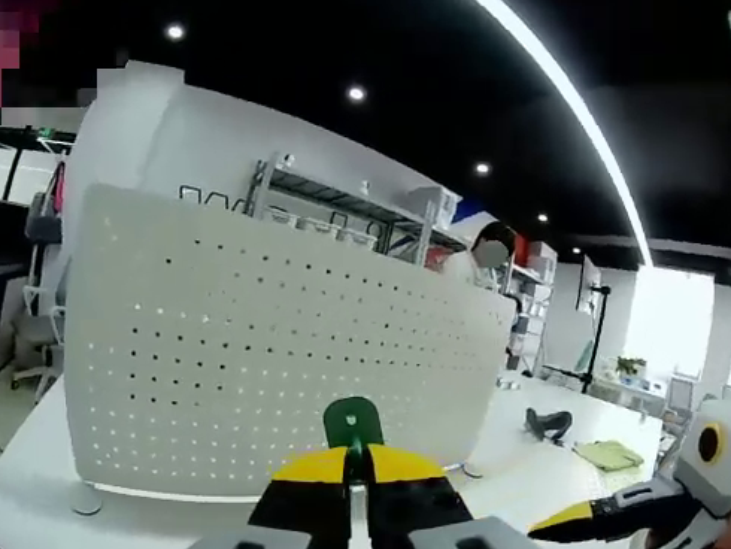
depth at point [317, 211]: 2962 millimeters
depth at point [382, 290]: 414 millimeters
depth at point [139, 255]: 259 millimeters
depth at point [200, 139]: 2299 millimeters
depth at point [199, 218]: 290 millimeters
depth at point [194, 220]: 287 millimeters
